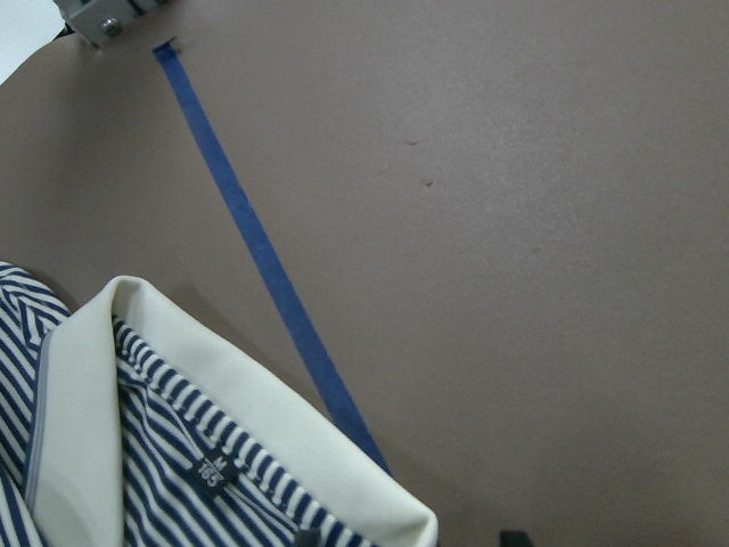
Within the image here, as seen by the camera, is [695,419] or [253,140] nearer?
[695,419]

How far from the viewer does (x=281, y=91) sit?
25.6cm

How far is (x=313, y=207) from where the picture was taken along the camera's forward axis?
0.23m

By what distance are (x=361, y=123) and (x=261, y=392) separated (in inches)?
4.91

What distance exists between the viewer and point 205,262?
0.23 m

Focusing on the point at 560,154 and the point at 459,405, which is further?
the point at 560,154

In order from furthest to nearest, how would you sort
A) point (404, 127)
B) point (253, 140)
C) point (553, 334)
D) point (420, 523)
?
point (253, 140)
point (404, 127)
point (553, 334)
point (420, 523)

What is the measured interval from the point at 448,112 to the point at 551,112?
4.2 cm

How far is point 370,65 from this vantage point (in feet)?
0.81

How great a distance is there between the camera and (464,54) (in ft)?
0.77

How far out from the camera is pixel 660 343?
17.2 centimetres

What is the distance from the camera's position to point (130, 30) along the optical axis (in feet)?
0.98

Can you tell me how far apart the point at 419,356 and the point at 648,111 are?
128mm

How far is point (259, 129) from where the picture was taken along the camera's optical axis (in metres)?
0.25

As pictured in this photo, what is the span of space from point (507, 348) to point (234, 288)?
0.376 feet

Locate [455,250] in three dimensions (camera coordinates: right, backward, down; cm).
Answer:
(3.4, -20.3, -0.8)

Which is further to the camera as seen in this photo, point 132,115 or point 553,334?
point 132,115

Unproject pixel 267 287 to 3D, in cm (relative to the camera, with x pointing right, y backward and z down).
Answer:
(-4.1, -22.0, 0.7)

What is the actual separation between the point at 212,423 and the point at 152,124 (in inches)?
6.47

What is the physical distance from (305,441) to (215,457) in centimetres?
3.5

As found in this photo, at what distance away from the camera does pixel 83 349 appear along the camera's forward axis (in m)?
0.21

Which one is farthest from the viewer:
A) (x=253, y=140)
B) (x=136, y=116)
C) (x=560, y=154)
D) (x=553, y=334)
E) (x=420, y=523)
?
(x=136, y=116)

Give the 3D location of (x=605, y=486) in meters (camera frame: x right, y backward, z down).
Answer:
(0.074, -0.163, 0.066)
